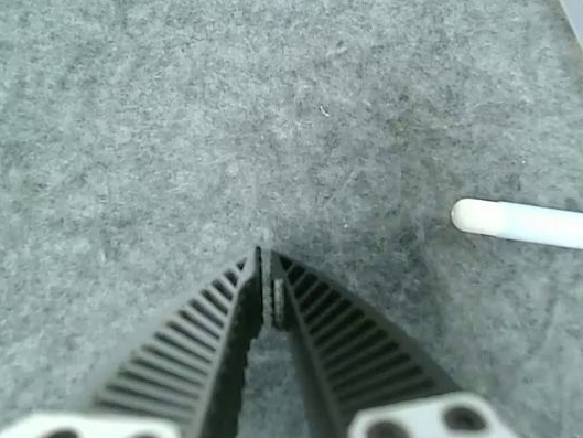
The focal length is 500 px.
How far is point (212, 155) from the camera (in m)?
0.17
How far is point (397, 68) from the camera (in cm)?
19.1
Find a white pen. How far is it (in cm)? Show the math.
Pixel: (552, 230)
Opposite edges: (552, 245), (557, 210)
Apparent size = sqrt((557 - 552)**2 + (245 - 210)**2) = 35 px
Physical size ~ 1.2 cm
Depth = focal length * physical size / apparent size = 500 * 1.2 / 35 = 17.1 cm
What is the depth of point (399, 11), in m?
0.20
